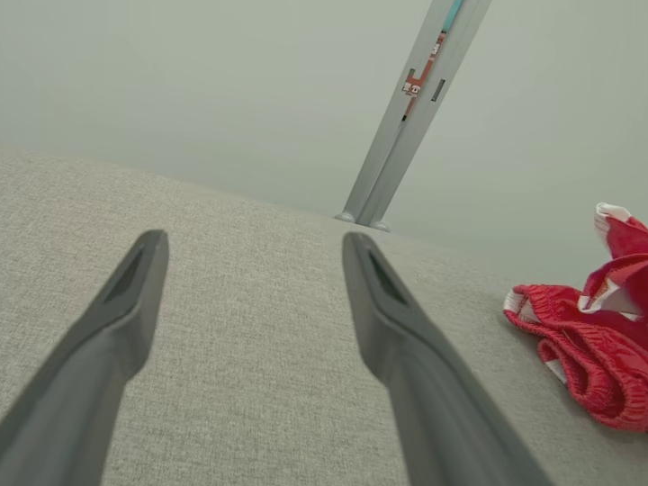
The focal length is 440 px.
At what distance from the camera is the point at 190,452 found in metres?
0.204

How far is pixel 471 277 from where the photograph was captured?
459mm

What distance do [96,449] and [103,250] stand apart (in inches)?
10.23

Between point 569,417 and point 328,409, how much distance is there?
177 mm

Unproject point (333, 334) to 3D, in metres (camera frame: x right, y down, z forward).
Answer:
(0.006, 0.061, 0.305)

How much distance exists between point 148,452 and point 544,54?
75.4cm

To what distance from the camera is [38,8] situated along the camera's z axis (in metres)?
0.562

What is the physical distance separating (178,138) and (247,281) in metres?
0.465

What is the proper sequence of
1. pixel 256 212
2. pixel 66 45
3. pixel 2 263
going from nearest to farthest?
pixel 2 263
pixel 256 212
pixel 66 45

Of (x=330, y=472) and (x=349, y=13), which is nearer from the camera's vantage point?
(x=330, y=472)

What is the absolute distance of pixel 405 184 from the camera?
796 millimetres

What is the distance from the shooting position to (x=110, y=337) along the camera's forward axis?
0.070 m

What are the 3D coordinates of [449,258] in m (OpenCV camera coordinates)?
(0.128, 0.015, 0.489)

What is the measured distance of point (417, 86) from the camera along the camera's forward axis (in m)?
0.706

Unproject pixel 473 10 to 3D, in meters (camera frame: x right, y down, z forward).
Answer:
(0.213, -0.335, 0.656)

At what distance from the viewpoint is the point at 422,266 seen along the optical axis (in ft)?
1.447

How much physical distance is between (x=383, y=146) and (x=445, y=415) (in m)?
0.711

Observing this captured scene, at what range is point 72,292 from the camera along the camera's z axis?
25.0cm

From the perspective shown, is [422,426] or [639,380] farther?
[639,380]

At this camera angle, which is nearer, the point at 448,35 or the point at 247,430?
the point at 247,430

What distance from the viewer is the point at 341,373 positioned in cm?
27.9

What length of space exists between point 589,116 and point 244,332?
72.6 centimetres

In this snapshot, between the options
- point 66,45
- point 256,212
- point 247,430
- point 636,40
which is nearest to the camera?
point 247,430
